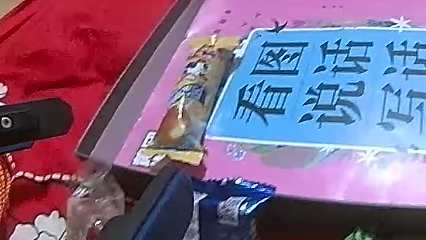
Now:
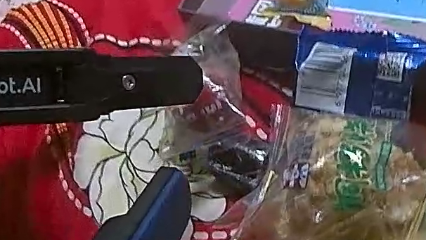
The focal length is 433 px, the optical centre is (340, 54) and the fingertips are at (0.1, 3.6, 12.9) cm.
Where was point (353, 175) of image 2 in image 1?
out of view
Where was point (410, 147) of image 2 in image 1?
out of view
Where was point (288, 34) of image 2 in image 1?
[156, 178]
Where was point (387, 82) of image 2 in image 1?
[228, 226]
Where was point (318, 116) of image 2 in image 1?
out of view
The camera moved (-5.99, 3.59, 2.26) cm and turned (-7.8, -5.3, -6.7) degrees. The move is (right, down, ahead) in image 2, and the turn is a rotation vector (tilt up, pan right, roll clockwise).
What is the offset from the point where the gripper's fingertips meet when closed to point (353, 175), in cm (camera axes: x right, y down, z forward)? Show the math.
Same point in image 1: out of view, so can't triangulate
Depth by eye ~ 14.0 cm
Right of the camera = (x - centre x) * depth / focal length = (353 - 340) * 14.0 / 433 = 0.4 cm
Down from the camera = (y - centre y) * depth / focal length = (175 - 54) * 14.0 / 433 = 3.9 cm
From the fingertips = (right, down, depth) - fingertips = (0.4, 3.9, 14.0) - (0.1, 3.6, 12.9) = (0.3, 0.3, 1.1) cm
Between the fingers? maybe
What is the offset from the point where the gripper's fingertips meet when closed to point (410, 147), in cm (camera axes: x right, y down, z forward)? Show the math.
Same point in image 1: out of view, so can't triangulate
Depth by eye ~ 15.5 cm
Right of the camera = (x - centre x) * depth / focal length = (410 - 340) * 15.5 / 433 = 2.5 cm
Down from the camera = (y - centre y) * depth / focal length = (147 - 54) * 15.5 / 433 = 3.3 cm
From the fingertips = (right, down, depth) - fingertips = (2.5, 3.3, 15.5) - (0.1, 3.6, 12.9) = (2.4, -0.3, 2.6) cm
Between the fingers? no
